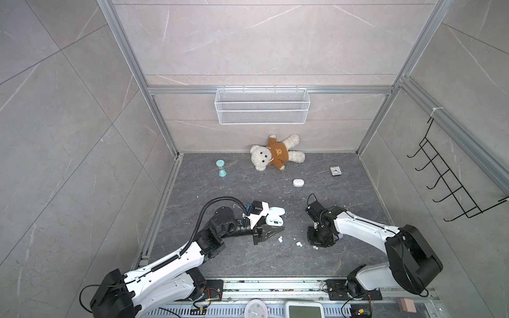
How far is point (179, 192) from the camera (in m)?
1.046
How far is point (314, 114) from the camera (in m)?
1.060
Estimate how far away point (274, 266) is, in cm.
80.8
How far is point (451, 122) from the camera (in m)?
0.660
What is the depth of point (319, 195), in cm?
103.4
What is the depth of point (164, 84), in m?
0.927
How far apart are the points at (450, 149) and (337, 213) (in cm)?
48.2
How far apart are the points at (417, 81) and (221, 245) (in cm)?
103.6
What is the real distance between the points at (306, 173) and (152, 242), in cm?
86.2
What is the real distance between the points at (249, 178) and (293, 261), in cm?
48.3
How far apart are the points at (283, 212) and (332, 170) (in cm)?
61.4
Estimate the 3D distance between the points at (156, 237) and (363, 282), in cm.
85.5
